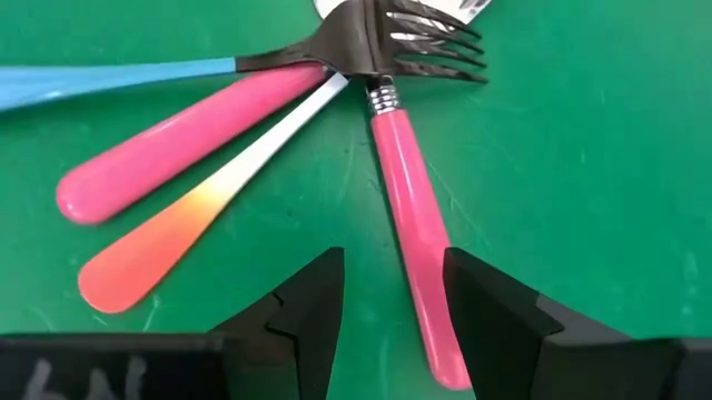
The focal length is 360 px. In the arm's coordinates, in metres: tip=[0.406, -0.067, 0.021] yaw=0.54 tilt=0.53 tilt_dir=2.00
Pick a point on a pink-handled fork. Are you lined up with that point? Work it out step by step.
Pink-handled fork: at (414, 222)
Going straight down, the gripper lands at: (387, 262)
Offset right in the picture ≈ 0.008 m
Offset up in the picture ≈ 0.014 m
Picture right, in the arm's axes = (cos(yaw), sin(yaw)) = (cos(0.54), sin(0.54)) = (0.858, 0.514)
Picture up, in the arm's axes = (-sin(yaw), cos(yaw)) = (-0.514, 0.858)
Move = offset right × picture right + offset up × picture up = 0.008 × (0.858, 0.514) + 0.014 × (-0.514, 0.858) = (0.000, 0.016) m
Target = tip + move = (0.406, -0.067) + (0.000, 0.016) = (0.406, -0.051) m
Distance to move = √(0.000² + 0.016²) = 0.016 m
Lined up (within 0.02 m)? 0.016 < 0.02, so yes
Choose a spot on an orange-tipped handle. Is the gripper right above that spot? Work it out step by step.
Orange-tipped handle: at (156, 261)
Going straight down, the gripper lands at: (387, 262)
Offset right in the picture ≈ -0.080 m
Offset up in the picture ≈ -0.001 m
Picture right, in the arm's axes = (cos(yaw), sin(yaw)) = (cos(0.54), sin(0.54)) = (0.858, 0.514)
Picture up, in the arm's axes = (-sin(yaw), cos(yaw)) = (-0.514, 0.858)
Move = offset right × picture right + offset up × picture up = -0.080 × (0.858, 0.514) + (-0.001) × (-0.514, 0.858) = (-0.068, -0.042) m
Target = tip + move = (0.406, -0.067) + (-0.068, -0.042) = (0.338, -0.109) m
Distance to move = √((-0.068)² + (-0.042)²) = 0.080 m
Lined up (within 0.02 m)? 0.080 ≥ 0.02, so no
